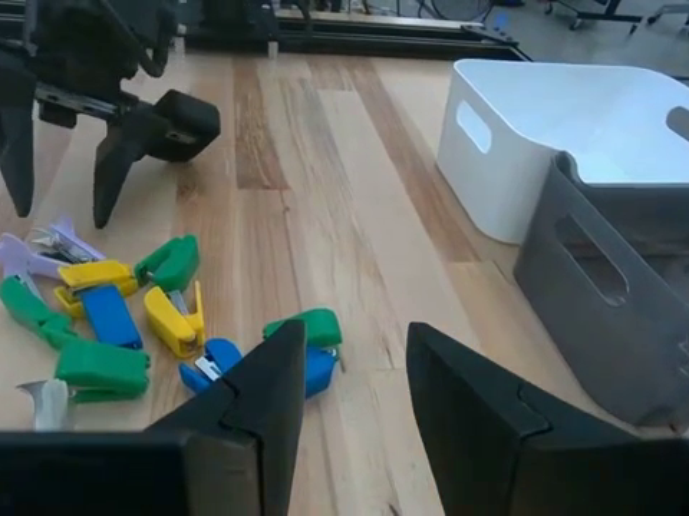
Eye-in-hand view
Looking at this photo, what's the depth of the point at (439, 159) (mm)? The point at (439, 159) is at a depth of 397mm.
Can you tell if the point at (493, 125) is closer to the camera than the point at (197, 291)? no
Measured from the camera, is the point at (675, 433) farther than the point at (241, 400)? yes
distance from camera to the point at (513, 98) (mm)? The point at (513, 98) has a depth from the camera of 397mm.
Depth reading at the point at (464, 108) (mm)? From the lens, the point at (464, 108) is about 348mm away.
